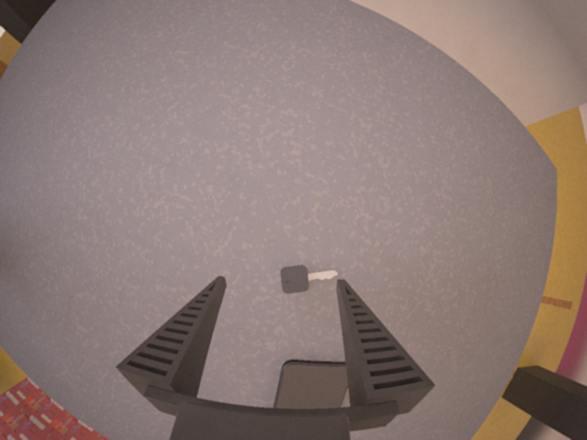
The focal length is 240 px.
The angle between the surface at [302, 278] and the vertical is 90°.
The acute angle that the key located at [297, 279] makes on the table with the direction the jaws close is 6°.
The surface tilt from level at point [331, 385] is 0°.
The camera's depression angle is 83°.
